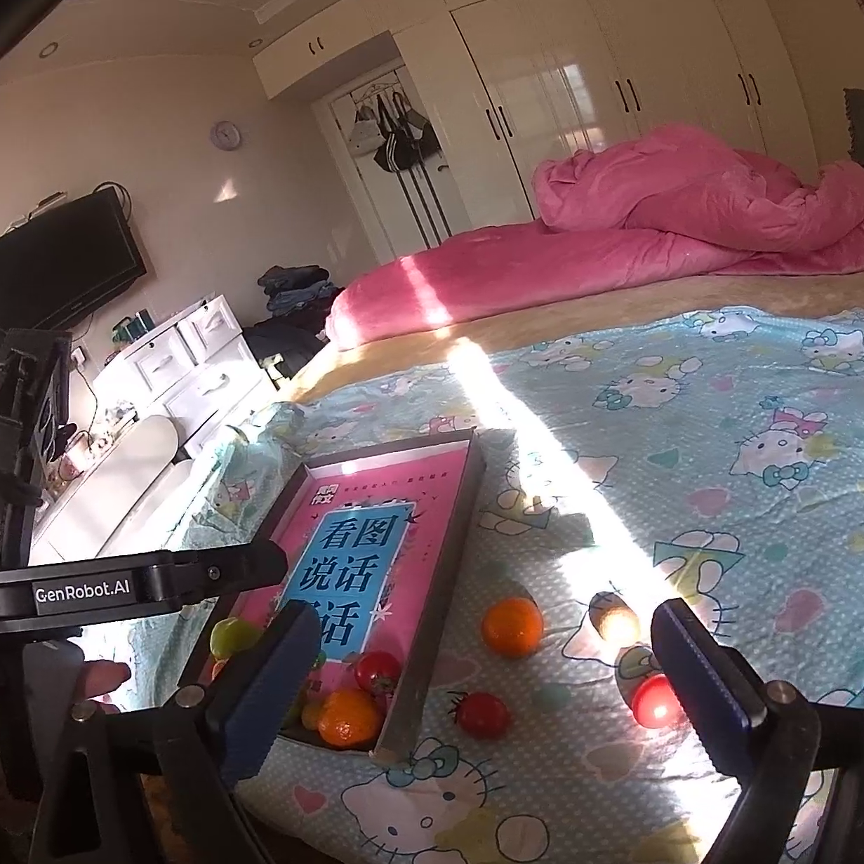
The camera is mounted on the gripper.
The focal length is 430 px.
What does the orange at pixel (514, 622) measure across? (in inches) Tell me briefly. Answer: Maybe 1.5 in.
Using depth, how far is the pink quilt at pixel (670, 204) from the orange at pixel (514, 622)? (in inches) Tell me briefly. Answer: 31.1 in
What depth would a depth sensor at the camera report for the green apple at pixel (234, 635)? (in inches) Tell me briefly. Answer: The depth is 11.7 in.
